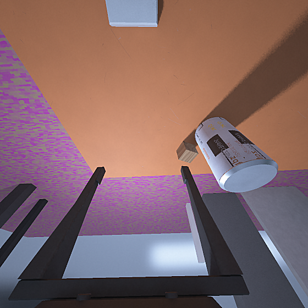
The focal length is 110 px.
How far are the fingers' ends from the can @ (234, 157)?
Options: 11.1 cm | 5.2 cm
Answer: 11.1 cm
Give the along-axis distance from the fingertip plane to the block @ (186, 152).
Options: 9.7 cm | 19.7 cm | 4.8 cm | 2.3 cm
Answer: 9.7 cm
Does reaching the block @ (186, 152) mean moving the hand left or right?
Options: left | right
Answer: right
